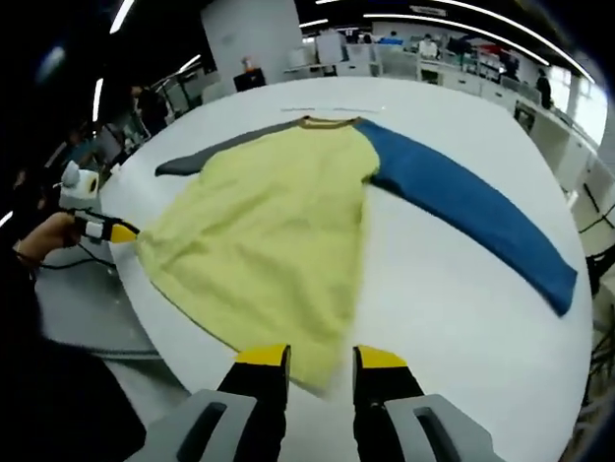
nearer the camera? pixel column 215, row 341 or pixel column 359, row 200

pixel column 215, row 341

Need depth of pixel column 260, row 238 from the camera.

214 millimeters

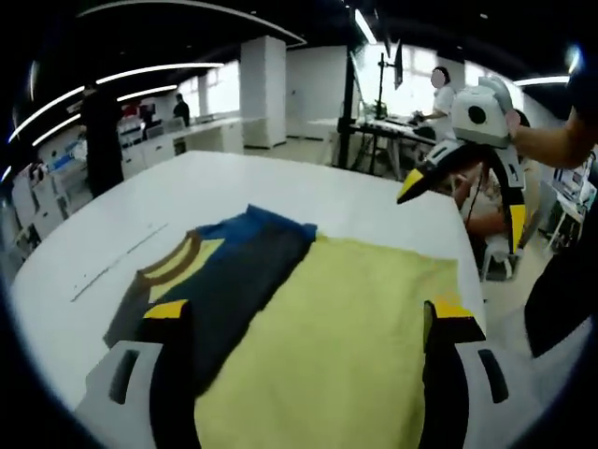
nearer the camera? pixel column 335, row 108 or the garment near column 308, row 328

the garment near column 308, row 328

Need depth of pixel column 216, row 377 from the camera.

125 millimeters

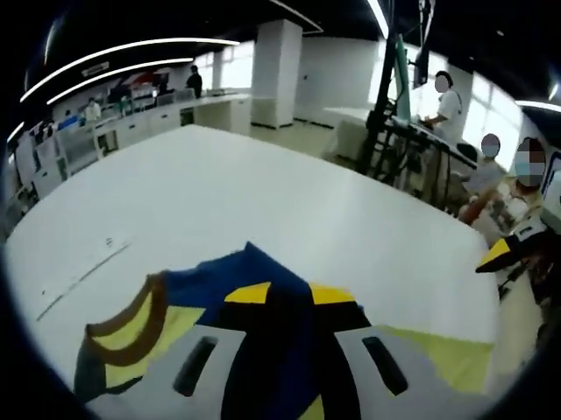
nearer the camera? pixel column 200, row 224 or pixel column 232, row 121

pixel column 200, row 224

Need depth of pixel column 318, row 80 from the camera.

3869 millimeters

